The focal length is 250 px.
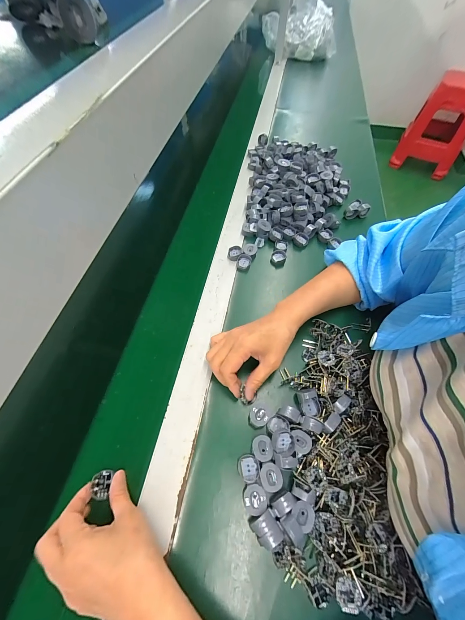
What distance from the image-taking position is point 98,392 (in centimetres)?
63.1

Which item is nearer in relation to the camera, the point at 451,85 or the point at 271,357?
the point at 271,357

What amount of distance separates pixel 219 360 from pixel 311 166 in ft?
1.649

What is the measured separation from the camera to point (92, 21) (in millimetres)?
200

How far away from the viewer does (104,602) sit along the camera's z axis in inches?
8.77

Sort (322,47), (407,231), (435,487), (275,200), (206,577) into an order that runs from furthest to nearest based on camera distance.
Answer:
(322,47) → (275,200) → (407,231) → (206,577) → (435,487)

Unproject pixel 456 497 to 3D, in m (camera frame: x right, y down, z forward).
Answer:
(0.179, 0.150, 0.202)

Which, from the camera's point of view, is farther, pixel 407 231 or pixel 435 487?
pixel 407 231

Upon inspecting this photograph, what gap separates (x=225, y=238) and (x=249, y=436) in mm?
360

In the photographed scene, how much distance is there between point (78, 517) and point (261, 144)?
81.6 centimetres

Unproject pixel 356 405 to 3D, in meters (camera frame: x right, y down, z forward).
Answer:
(0.166, 0.127, 0.338)

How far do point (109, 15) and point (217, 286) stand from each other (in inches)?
27.11

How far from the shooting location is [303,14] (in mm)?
1008

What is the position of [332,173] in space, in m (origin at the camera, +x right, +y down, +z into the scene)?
(0.225, -0.308, 0.572)

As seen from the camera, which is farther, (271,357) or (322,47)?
(322,47)

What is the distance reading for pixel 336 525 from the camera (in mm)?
274

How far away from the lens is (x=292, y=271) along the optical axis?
1.576 feet

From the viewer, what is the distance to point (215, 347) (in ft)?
1.176

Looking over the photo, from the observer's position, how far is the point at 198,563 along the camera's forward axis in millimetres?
266

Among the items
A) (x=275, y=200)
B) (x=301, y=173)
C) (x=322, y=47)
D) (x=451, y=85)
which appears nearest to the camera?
(x=275, y=200)

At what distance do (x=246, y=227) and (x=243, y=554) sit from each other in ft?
1.608

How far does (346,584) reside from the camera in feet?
0.807

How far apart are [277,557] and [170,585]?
0.110 metres
